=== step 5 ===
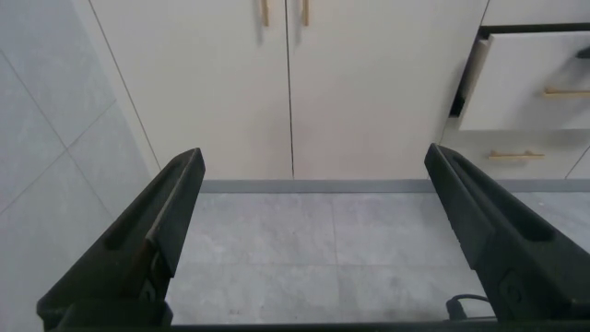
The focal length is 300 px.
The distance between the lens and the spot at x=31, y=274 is 50.8 centimetres.
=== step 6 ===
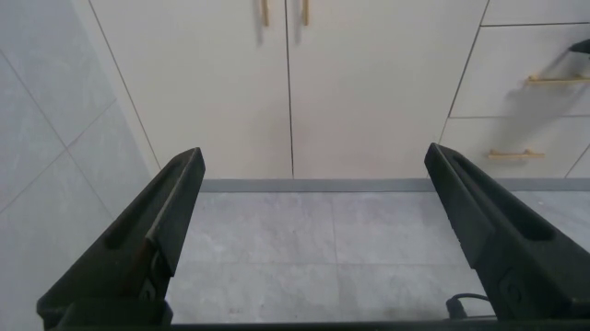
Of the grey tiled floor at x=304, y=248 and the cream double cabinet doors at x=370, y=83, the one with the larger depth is the grey tiled floor.
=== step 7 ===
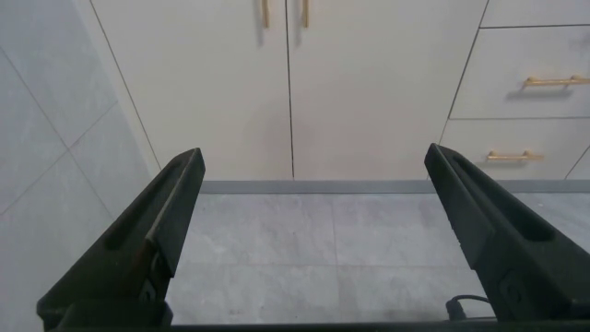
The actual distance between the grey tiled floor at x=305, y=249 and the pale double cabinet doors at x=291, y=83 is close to 48.0 centimetres.
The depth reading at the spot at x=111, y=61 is 70.2 centimetres.
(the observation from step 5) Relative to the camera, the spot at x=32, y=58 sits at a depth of 51.9 centimetres.
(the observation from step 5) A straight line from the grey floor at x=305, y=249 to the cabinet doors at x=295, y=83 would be 47.7 centimetres long.
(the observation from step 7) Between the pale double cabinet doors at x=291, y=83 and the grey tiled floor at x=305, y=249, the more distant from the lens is the grey tiled floor.
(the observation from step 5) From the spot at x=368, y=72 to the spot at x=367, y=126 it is 15.7 centimetres.
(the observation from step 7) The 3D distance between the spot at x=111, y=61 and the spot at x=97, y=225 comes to 38.7 centimetres.
